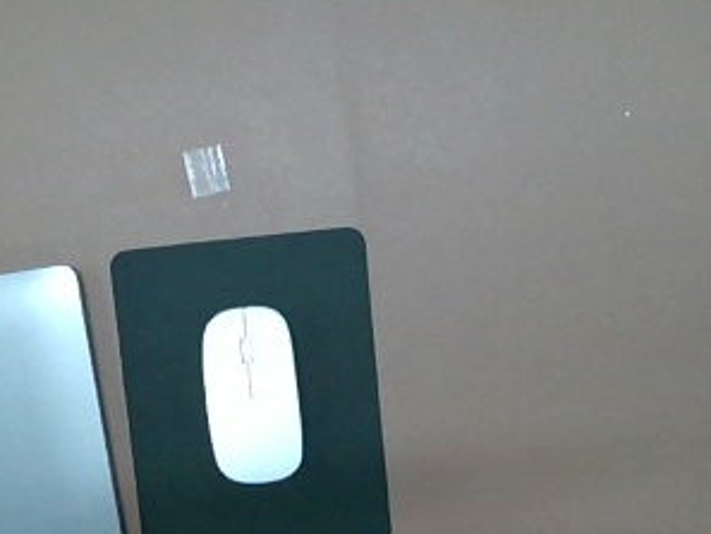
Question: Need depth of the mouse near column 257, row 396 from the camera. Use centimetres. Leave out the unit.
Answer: 59

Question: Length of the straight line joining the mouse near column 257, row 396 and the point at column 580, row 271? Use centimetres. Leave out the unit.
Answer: 22

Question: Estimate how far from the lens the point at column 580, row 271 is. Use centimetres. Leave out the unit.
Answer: 60

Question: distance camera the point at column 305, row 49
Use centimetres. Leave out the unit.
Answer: 59

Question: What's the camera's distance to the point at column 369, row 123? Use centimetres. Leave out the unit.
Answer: 60

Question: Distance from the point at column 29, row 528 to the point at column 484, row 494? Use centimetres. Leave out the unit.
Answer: 30

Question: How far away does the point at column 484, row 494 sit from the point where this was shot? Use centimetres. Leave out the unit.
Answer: 60

